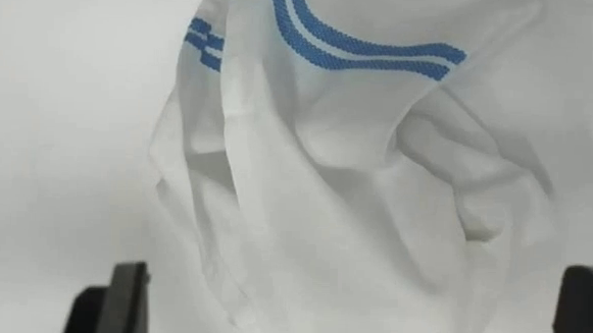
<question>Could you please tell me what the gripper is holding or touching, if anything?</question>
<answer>The gripper does not appear to be holding anything, as its dark fingers are apart at the edges of the view.</answer>
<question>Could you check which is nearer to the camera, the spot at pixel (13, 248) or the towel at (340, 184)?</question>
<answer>The towel at (340, 184).</answer>
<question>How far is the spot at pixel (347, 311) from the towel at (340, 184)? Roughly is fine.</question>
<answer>Around 3 inches.</answer>
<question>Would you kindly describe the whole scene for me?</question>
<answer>A crumpled white cloth with blue stripes near its top lies on a plain white surface. Dark gripper fingers are partly visible at the lower left and lower right edges. No other distinct objects can be seen.</answer>
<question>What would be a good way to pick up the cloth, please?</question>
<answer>Pinch a raised fold gently.</answer>
